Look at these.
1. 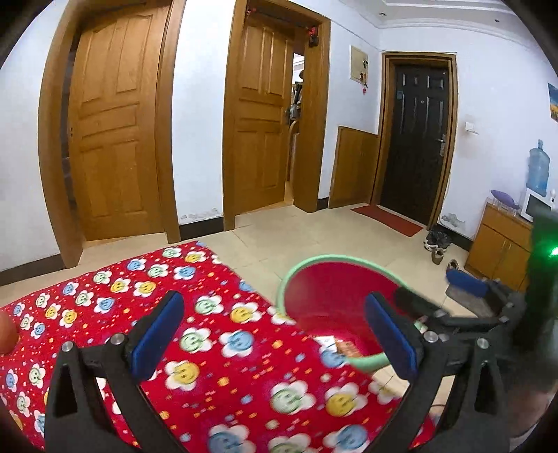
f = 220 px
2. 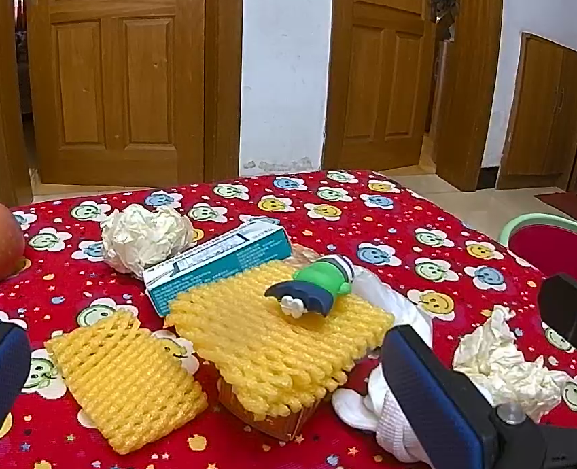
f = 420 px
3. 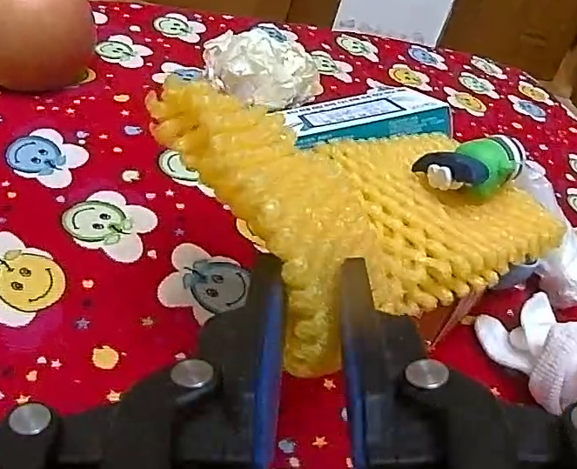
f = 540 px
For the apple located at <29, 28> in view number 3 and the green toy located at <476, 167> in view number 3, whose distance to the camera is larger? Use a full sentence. Of the apple located at <29, 28> in view number 3 and the green toy located at <476, 167> in view number 3, the one farther from the camera is the apple.
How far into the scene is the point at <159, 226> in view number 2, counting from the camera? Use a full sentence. The point at <159, 226> in view number 2 lies at roughly 28 cm from the camera.
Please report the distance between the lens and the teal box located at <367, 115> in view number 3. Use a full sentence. The teal box located at <367, 115> in view number 3 has a depth from the camera of 24 cm.
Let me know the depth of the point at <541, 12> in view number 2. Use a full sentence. The point at <541, 12> in view number 2 lies at roughly 178 cm from the camera.
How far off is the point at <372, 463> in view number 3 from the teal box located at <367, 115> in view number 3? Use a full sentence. The vector from the teal box located at <367, 115> in view number 3 to the point at <372, 463> in view number 3 has a length of 19 cm.
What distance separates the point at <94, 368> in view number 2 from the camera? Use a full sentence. The point at <94, 368> in view number 2 appears at a camera distance of 19 cm.
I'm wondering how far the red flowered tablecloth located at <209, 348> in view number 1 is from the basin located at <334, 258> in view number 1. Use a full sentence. In the real scene, the basin located at <334, 258> in view number 1 and the red flowered tablecloth located at <209, 348> in view number 1 are separated by 30 cm, point to point.
